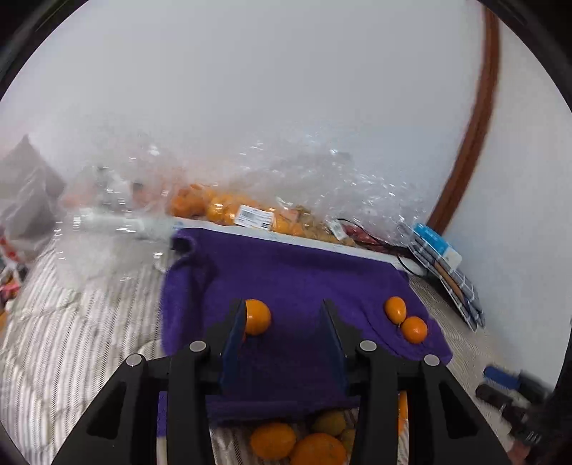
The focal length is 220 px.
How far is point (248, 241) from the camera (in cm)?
27.9
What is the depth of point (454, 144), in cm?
49.7
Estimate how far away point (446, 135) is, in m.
0.47
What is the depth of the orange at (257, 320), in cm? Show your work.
True size: about 3.3 cm
Edges: (257, 335), (258, 300)
Size in pixels = sqrt((258 - 257)^2 + (335 - 300)^2) = 35 px
Distance from the camera = focal length * true size / size in pixels = 220 * 3.3 / 35 = 20.7 cm
